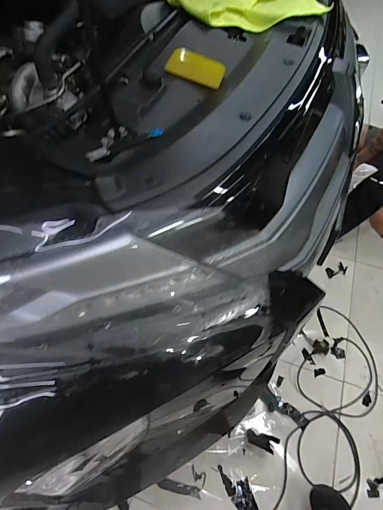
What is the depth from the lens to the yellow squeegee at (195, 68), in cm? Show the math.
Edge pixels: (169, 57), (223, 80)
Real span across the view ~ 10.4 cm
Span in the image = sqrt((223 - 169)**2 + (80 - 57)**2) = 59 px
Focal length ~ 330 px
Depth = focal length * real span / span in the image = 330 * 10.4 / 59 = 58.2 cm
